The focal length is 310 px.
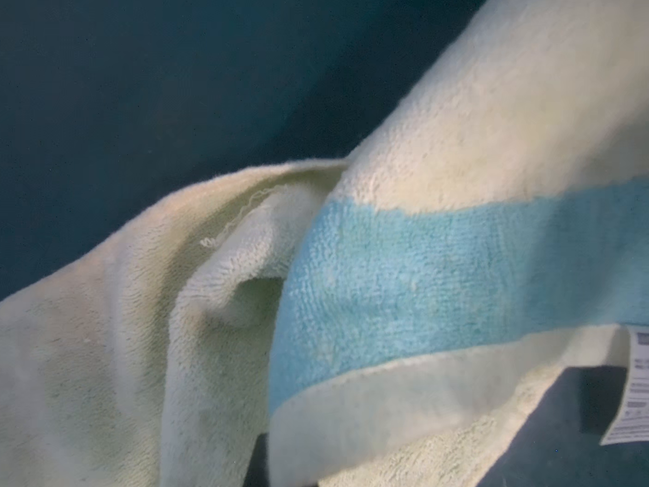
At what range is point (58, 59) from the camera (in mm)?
113

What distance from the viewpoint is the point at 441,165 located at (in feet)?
0.306

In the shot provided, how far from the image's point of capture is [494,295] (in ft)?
0.349

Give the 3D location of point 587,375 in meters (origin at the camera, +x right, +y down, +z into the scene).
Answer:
(0.103, 0.050, 0.140)

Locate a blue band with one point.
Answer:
(436,274)

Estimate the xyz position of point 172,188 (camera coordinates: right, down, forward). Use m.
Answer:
(-0.062, -0.021, 0.119)

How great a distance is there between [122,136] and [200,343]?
0.084m

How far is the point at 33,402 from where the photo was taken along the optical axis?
0.356ft

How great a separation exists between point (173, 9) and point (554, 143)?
0.141 meters

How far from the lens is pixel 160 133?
0.388ft

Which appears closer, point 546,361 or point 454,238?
point 454,238

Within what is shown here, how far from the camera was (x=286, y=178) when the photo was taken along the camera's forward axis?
11.4 cm

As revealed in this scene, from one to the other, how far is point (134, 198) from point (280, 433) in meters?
0.100

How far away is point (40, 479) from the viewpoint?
10.8cm

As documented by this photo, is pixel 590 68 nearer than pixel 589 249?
Yes

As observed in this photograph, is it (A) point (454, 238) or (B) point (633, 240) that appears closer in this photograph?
(A) point (454, 238)

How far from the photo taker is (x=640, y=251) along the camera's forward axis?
124 millimetres

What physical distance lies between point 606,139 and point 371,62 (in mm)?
78
